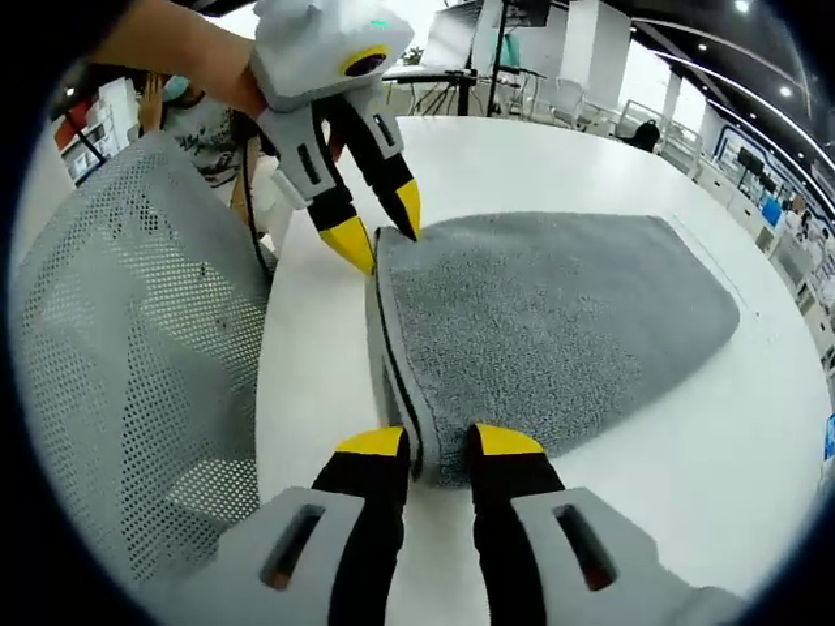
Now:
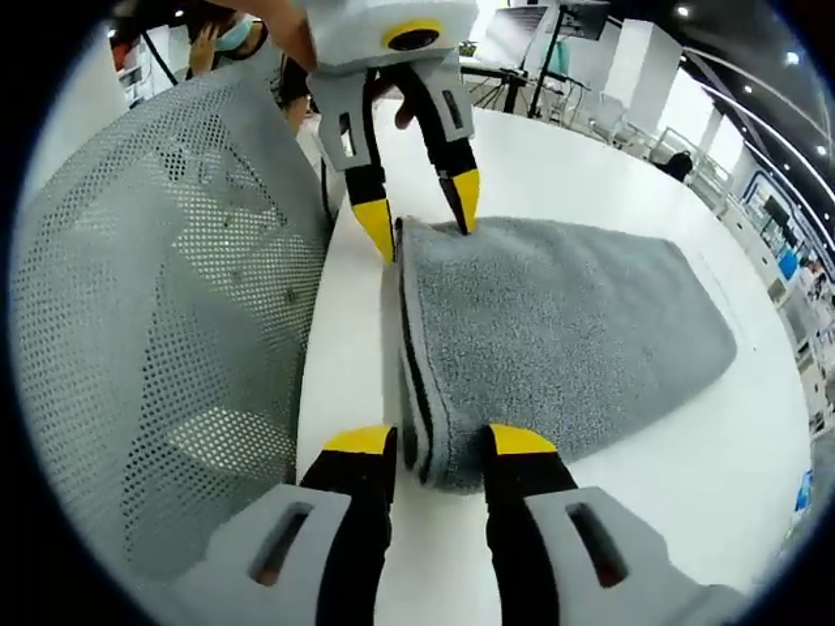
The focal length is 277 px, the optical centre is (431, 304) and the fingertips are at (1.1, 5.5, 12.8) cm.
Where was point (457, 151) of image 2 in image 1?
[394, 167]
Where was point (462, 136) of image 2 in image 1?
[396, 152]
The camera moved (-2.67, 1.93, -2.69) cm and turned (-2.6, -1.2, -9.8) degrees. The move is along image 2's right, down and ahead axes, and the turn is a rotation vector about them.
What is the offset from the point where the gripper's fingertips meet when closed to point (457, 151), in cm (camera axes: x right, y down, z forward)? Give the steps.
In image 1: (394, 167)
Lens distortion: too large to triangulate
Depth by eye ≈ 16.1 cm
Right of the camera ≈ 1.7 cm
Down from the camera ≈ -10.0 cm
Offset = (right, down, depth) - fingertips = (1.7, -10.0, 16.1) - (1.1, 5.5, 12.8) = (0.6, -15.5, 3.3) cm
Would closing now pinch that exact spot? no
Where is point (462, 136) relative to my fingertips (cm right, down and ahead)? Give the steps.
In image 1: (396, 152)
Lens distortion: too large to triangulate
Depth by eye ≈ 15.4 cm
Right of the camera ≈ 2.0 cm
Down from the camera ≈ -10.9 cm
Offset = (right, down, depth) - fingertips = (2.0, -10.9, 15.4) - (1.1, 5.5, 12.8) = (0.9, -16.4, 2.6) cm
Would closing now pinch that exact spot? no
